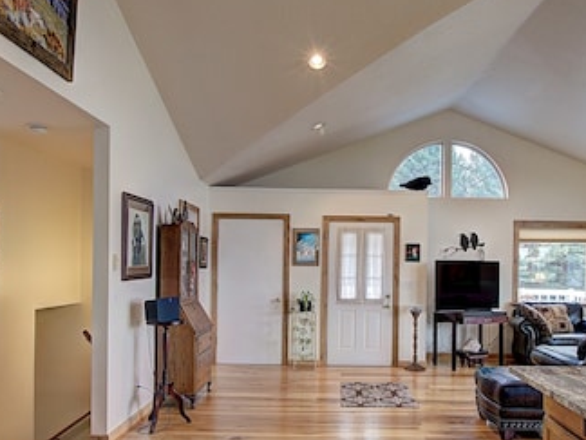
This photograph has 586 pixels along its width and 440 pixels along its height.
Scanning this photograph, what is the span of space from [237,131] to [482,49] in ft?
8.75

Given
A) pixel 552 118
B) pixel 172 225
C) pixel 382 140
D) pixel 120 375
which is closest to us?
pixel 120 375

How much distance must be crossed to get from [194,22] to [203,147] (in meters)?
1.85

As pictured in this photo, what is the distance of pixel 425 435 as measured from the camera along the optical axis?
3.94 m

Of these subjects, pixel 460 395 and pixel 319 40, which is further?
pixel 460 395

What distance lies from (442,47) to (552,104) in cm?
244

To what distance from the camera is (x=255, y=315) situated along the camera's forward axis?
23.2 ft

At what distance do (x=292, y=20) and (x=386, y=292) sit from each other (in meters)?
4.04

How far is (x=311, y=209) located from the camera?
23.6 feet

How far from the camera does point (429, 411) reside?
460cm

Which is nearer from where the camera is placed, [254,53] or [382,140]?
[254,53]

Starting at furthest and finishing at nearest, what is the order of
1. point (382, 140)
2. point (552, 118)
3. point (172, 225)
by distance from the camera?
point (382, 140), point (552, 118), point (172, 225)

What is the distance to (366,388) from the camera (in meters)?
5.53

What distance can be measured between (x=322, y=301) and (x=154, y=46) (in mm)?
3939

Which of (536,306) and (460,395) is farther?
(536,306)

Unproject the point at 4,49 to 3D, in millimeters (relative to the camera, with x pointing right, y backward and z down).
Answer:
(-1424, -2781, -828)

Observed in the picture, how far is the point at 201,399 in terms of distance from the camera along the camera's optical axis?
5136 millimetres

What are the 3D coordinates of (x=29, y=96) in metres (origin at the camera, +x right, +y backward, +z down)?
(-1.58, -3.34, -0.73)

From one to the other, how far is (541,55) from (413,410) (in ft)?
13.0

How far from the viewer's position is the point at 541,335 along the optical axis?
640 cm

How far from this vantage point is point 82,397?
19.6 feet

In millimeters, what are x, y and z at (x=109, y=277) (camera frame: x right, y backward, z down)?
(-1376, -3953, 459)

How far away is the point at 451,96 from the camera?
701 centimetres
